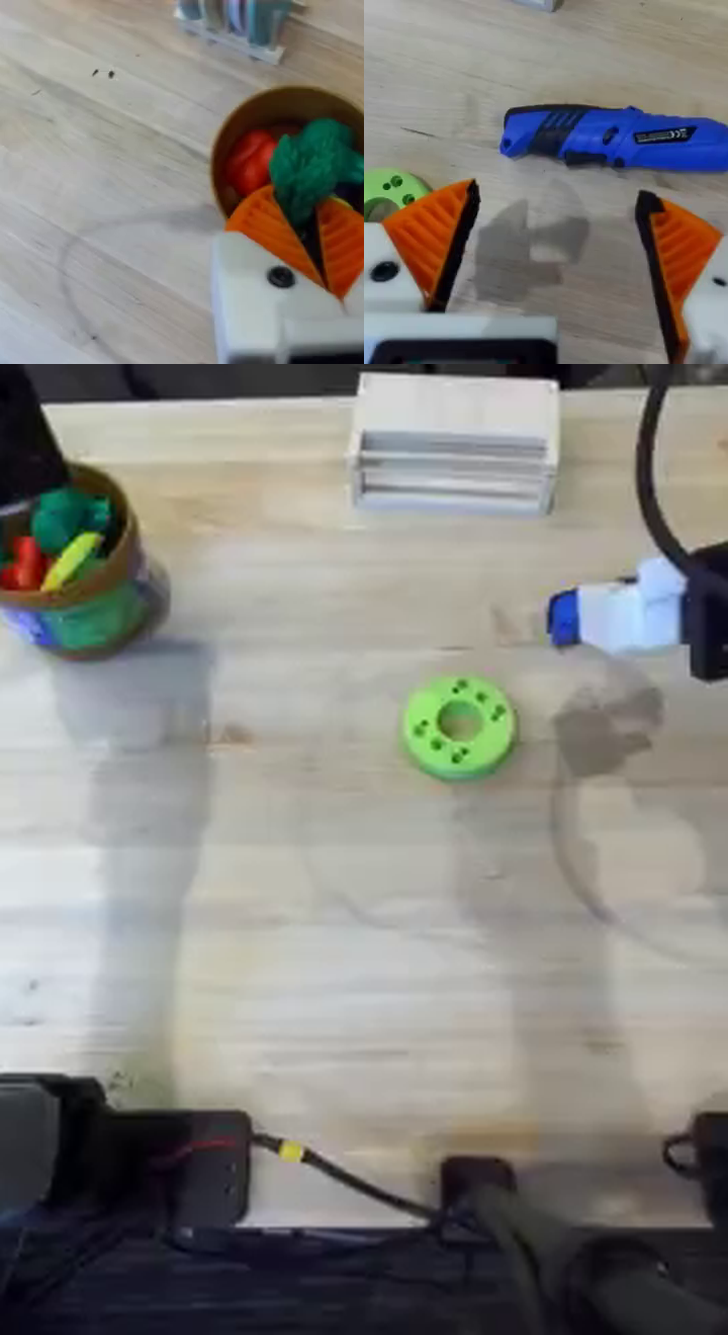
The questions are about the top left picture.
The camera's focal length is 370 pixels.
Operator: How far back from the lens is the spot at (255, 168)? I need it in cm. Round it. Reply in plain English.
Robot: Maybe 31 centimetres.
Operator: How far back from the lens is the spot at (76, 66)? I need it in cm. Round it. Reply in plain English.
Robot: Maybe 43 centimetres.
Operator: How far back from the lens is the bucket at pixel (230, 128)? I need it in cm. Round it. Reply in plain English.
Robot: Maybe 30 centimetres.
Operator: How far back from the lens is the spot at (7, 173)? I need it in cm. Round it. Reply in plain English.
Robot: Maybe 41 centimetres.
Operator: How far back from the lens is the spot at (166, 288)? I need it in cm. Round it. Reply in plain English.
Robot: Maybe 37 centimetres.
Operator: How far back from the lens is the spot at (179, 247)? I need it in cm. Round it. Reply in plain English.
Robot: Maybe 37 centimetres.
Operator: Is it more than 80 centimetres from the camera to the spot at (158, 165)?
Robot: No.
